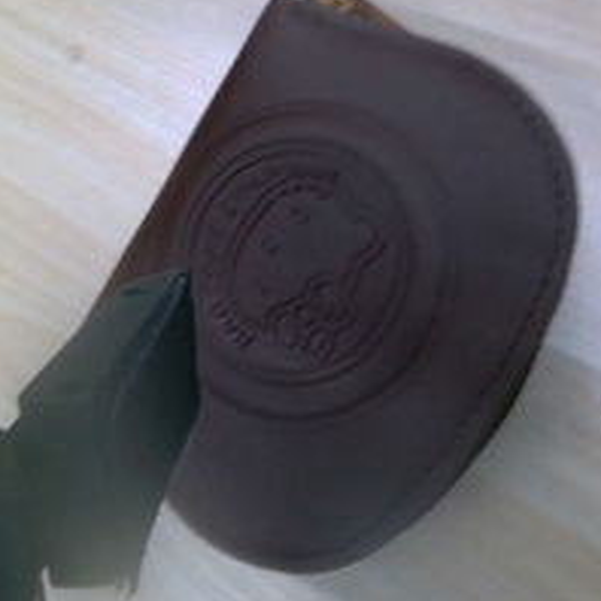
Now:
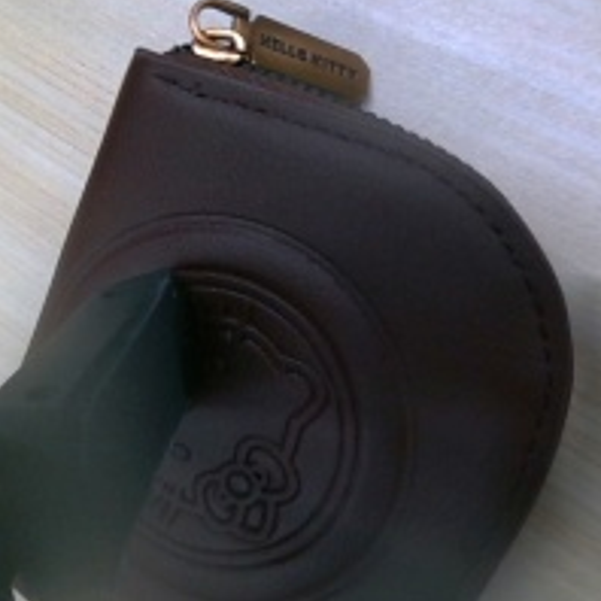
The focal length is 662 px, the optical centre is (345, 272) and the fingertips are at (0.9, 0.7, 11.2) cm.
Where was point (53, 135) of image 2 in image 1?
[152, 101]
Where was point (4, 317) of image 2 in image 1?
[98, 241]
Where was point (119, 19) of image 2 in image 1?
[216, 20]
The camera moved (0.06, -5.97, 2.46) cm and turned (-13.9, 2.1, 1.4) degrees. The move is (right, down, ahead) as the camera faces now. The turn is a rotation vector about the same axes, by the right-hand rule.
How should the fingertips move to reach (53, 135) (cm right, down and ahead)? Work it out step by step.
In image 1: (152, 101)
Lens distortion: small
With the camera's turn undone = (152, 101) rotated by (13.9, -2.1, -1.4) degrees = (98, -83)
Shift in y = -83 - 135 = -218 px
Pixels from centre = -83 - 272 = -355 px
Depth = (focal length · move down - pixels from centre · move ahead) / shift = (662 · (-5.97) - (-355) · 2.46) / (-218) = (-3952.14 - (-873.3)) / (-218) = -3078.84 / (-218) = 14.1 cm
Right of the camera = (x - centre x) · depth / focal length = (53 - 345) · 14.1 / 662 = -6.2 cm
Down from the camera = (y - centre y) · depth / focal length = (135 - 272) · 14.1 / 662 = -2.9 cm
Offset = (right, down, depth) - fingertips = (-6.2, -2.9, 14.1) - (0.9, 0.7, 11.2) = (-7.1, -3.6, 2.9) cm
Would the fingertips close on that exact spot? no
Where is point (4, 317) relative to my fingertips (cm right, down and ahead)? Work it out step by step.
In image 1: (98, 241)
Lens distortion: small
With the camera's turn undone = (98, 241) rotated by (13.9, -2.1, -1.4) degrees = (56, 80)
Shift in y = 80 - 317 = -237 px
Pixels from centre = 80 - 272 = -192 px
Depth = (focal length · move down - pixels from centre · move ahead) / shift = (662 · (-5.97) - (-192) · 2.46) / (-237) = (-3952.14 - (-472.32)) / (-237) = -3479.82 / (-237) = 14.7 cm
Right of the camera = (x - centre x) · depth / focal length = (4 - 345) · 14.7 / 662 = -7.6 cm
Down from the camera = (y - centre y) · depth / focal length = (317 - 272) · 14.7 / 662 = 1.0 cm
Offset = (right, down, depth) - fingertips = (-7.6, 1.0, 14.7) - (0.9, 0.7, 11.2) = (-8.5, 0.3, 3.5) cm
Would the fingertips close on that exact spot? no
